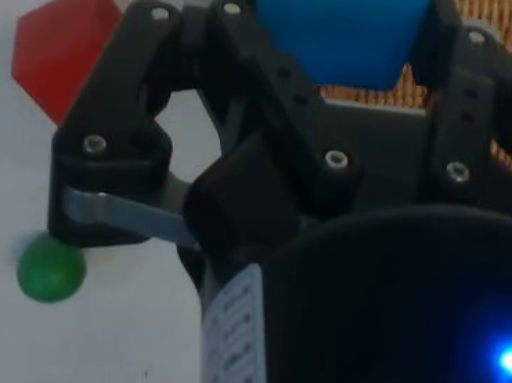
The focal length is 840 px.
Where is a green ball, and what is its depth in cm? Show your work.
Pixel: (51, 271)
Edges: (20, 258), (80, 283)
Apparent size = sqrt((80 - 20)^2 + (283 - 258)^2) = 65 px
Physical size ≈ 4.1 cm
Depth = focal length * physical size / apparent size = 840 * 4.1 / 65 = 53.0 cm
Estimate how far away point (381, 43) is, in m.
0.212
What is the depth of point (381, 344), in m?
0.104
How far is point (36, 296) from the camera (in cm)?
53.6
